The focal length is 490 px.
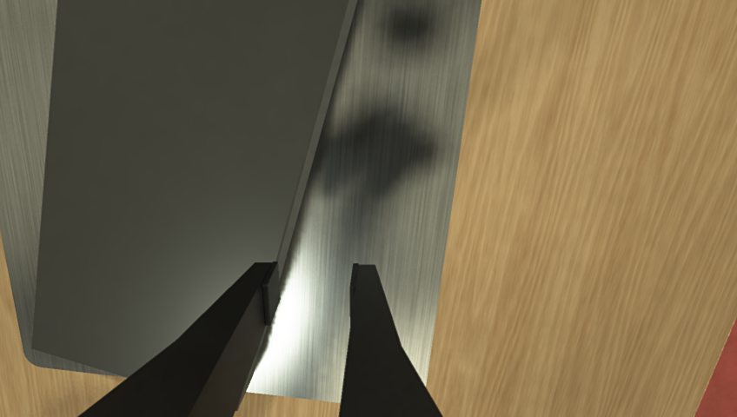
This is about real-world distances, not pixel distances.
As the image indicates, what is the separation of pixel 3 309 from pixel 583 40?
303 mm

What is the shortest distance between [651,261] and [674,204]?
0.090 ft

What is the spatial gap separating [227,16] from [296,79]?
0.03 metres

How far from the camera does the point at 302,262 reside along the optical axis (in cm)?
23.3

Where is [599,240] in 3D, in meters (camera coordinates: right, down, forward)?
(0.102, 0.014, 0.218)

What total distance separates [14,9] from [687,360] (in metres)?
0.34

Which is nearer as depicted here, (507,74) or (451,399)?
(507,74)

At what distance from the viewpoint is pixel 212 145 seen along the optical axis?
0.620 ft

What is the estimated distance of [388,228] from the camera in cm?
22.4

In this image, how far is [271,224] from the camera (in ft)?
0.65

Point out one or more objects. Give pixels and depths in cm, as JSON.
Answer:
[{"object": "box", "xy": [173, 162], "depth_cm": 19.2}]

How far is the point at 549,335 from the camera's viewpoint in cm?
23.6

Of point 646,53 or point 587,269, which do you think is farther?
point 587,269

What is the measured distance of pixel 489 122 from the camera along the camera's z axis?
0.670 feet

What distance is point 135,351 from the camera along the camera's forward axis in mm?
225

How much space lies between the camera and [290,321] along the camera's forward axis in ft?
0.80

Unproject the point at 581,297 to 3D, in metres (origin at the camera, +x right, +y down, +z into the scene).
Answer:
(0.098, 0.041, 0.228)
